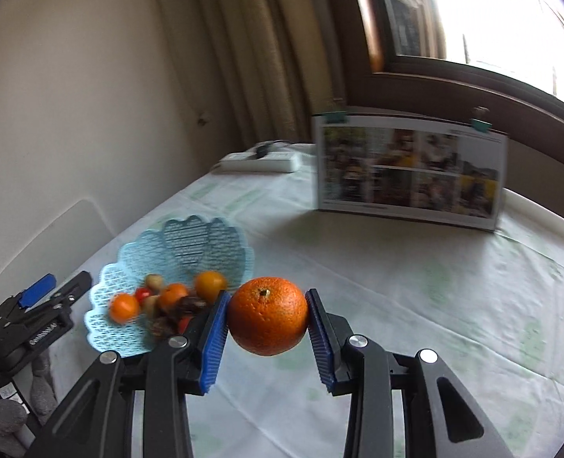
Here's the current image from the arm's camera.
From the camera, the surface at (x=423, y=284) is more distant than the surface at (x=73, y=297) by 89 millimetres.
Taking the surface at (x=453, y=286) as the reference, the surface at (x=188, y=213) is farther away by 220 millimetres.
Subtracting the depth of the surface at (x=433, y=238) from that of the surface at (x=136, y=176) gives 392 millimetres.
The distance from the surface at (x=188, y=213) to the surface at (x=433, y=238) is 414 millimetres.
